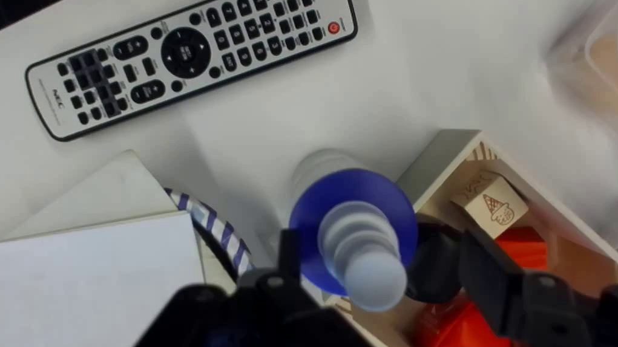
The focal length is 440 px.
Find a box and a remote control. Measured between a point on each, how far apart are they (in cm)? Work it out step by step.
Box: pixel (584, 261), depth ~ 28.6 cm
Remote control: pixel (261, 25), depth ~ 27.3 cm
Gap in the image plane ~ 25.3 cm
Depth gap = 28.6 - 27.3 = 1.3 cm
Straight-line distance = sqrt(gap in the image plane**2 + depth gap**2) = sqrt(25.3**2 + 1.3**2) = 25.3 cm
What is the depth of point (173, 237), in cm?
27.0
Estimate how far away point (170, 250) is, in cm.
27.2
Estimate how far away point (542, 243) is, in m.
0.283
